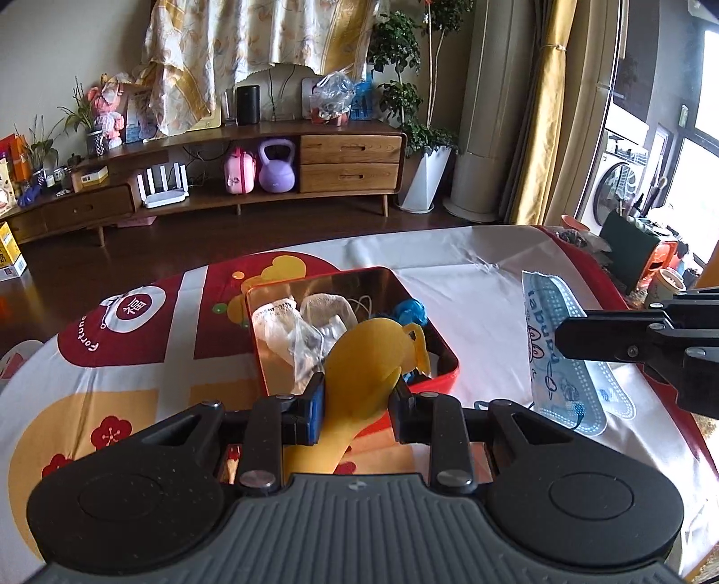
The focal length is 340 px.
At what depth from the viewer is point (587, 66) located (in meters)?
1.059

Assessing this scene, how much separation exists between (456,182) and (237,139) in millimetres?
1212

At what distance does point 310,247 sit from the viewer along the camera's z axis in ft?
1.842

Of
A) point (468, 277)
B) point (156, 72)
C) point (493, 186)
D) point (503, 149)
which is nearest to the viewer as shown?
point (468, 277)

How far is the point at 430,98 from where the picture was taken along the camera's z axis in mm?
1497

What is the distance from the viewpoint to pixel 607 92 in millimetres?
1070

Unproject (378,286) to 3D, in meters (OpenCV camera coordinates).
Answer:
(0.029, -0.016, 0.429)

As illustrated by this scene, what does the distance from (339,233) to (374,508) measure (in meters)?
1.584

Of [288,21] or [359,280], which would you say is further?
[288,21]

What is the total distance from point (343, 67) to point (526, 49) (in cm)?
95.7

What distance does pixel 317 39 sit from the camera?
49.54 inches

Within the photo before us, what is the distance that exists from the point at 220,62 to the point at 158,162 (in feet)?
1.909

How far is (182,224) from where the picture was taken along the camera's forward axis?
5.165ft

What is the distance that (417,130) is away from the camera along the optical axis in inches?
59.32

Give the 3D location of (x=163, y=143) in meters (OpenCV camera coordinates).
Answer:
(-0.908, -0.735, 1.279)

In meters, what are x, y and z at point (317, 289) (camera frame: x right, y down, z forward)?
(-0.046, -0.011, 0.407)

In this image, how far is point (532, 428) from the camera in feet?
0.254

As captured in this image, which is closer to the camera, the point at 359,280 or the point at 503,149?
the point at 359,280

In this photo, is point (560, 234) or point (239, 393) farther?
point (560, 234)

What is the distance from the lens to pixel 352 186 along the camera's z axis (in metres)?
1.594

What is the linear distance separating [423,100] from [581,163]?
0.914 meters

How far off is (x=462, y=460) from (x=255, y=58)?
1.749 metres

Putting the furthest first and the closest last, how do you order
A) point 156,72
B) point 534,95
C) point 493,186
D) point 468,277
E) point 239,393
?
point 493,186, point 534,95, point 156,72, point 468,277, point 239,393
